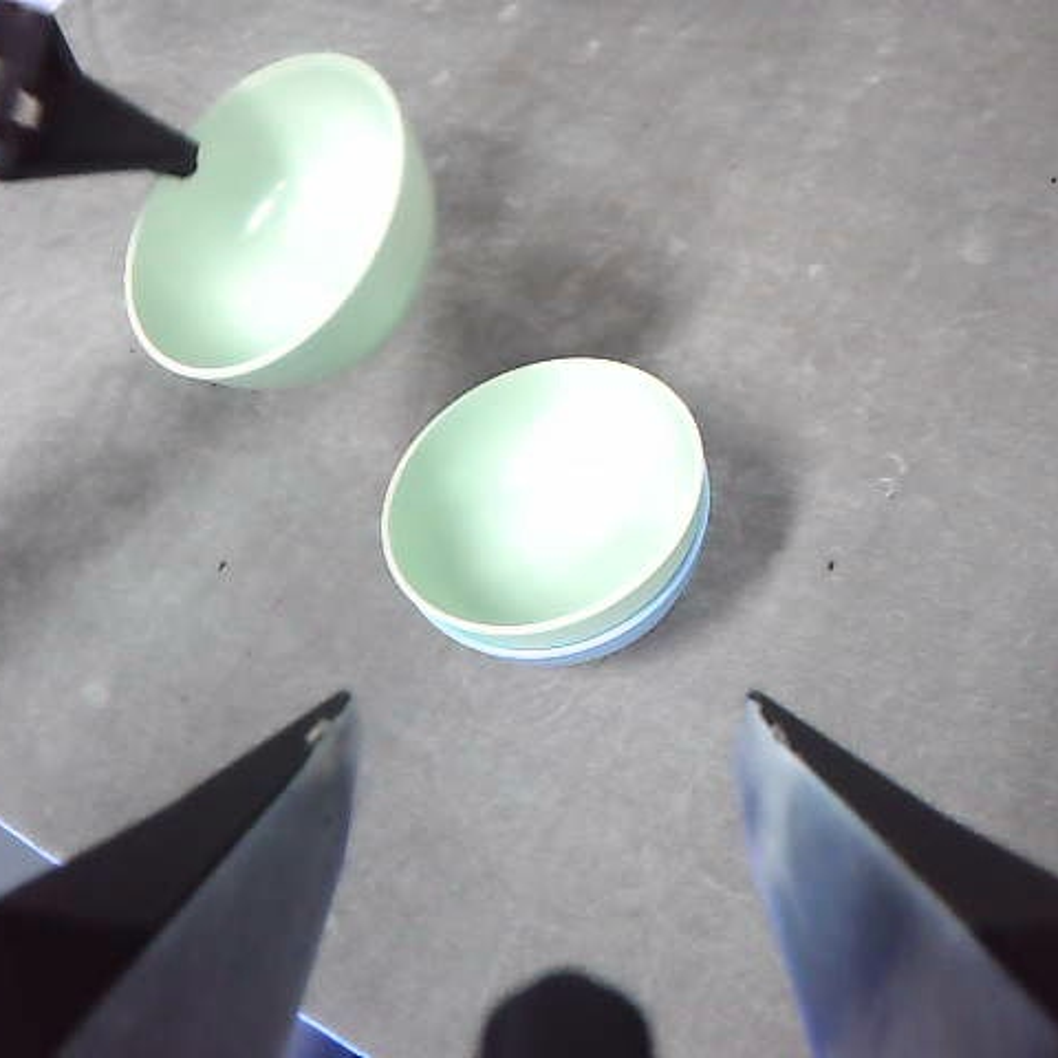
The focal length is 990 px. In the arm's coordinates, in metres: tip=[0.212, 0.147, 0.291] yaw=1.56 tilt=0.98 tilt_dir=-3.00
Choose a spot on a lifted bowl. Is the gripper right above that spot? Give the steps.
Lifted bowl: at (278, 221)
Where the gripper would land: (716, 1043)
Offset right in the image ≈ -0.164 m
Offset up in the image ≈ 0.330 m
Image right, in the arm's axes = (cos(yaw), sin(yaw)) = (cos(1.56), sin(1.56)) = (0.011, 1.000)
Image up, in the arm's axes = (-sin(yaw), cos(yaw)) = (-1.000, 0.011)
Move = offset right × image right + offset up × image up = -0.164 × (0.011, 1.000) + 0.330 × (-1.000, 0.011) = (-0.332, -0.160) m
Goal = tip + move = (0.212, 0.147) + (-0.332, -0.160) = (-0.120, -0.013) m
Distance to move = √((-0.332)² + (-0.160)²) = 0.369 m
Lined up (within 0.02 m)? 0.369 ≥ 0.02, so no
